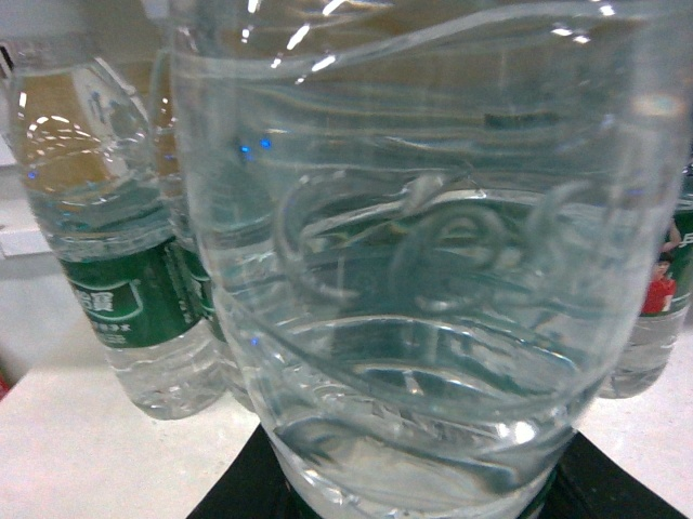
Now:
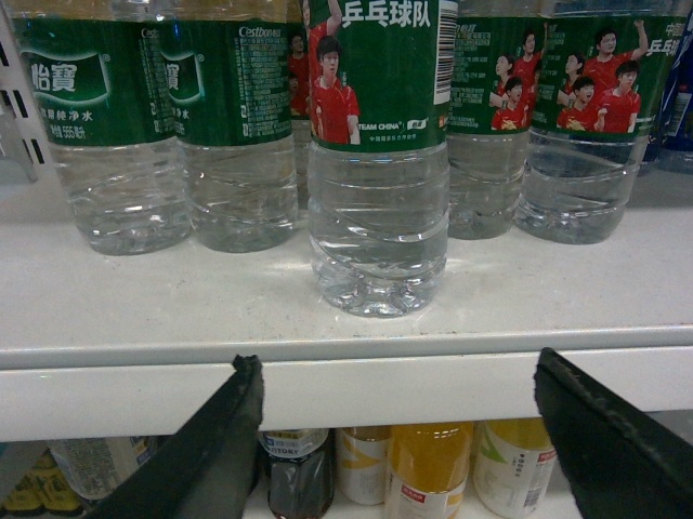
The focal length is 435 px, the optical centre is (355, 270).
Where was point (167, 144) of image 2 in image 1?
[197, 330]
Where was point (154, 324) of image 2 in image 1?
out of view
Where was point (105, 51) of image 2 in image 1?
[135, 277]
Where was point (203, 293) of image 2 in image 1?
hidden
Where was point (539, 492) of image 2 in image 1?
out of view
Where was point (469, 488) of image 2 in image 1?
out of view
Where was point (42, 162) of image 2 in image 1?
hidden
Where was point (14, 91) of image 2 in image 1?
hidden
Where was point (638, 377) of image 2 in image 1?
out of view
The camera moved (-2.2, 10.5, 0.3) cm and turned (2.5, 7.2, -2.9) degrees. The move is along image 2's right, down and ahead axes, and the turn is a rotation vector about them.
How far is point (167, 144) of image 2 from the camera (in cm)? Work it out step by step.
In image 1: (197, 330)
Lens distortion: small
With the camera's turn undone = (197, 330) rotated by (-2.5, -7.2, 2.9) degrees = (127, 343)
Shift in y = 343 − 144 = 199 px
Pixels from centre = 343 − 270 = 73 px
Depth = (focal length × move down − pixels from centre × move ahead) / shift = (435 × 10.5 − 73 × 0.3) / 199 = (4567.5 − 21.9) / 199 = 4545.6 / 199 = 22.8 cm
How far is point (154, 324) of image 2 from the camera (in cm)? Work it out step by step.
In image 1: out of view, so can't triangulate
Depth ≈ 19.0 cm
